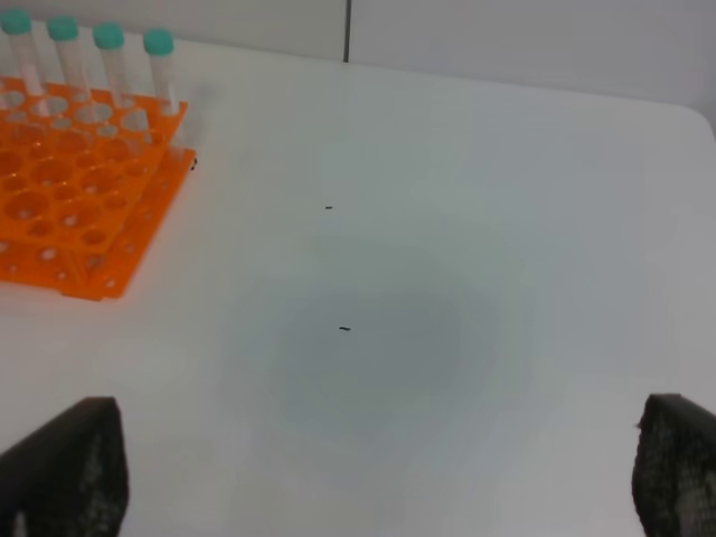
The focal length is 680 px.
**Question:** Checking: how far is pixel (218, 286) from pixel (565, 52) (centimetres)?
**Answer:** approximately 41.8 cm

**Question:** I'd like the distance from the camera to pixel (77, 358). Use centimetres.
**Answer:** approximately 44.8 cm

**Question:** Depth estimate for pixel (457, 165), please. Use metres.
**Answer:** approximately 0.606 m

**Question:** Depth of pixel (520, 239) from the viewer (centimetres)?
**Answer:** approximately 54.7 cm

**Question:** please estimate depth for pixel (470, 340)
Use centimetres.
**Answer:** approximately 47.7 cm

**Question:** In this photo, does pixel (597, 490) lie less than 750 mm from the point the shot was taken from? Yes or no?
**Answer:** yes

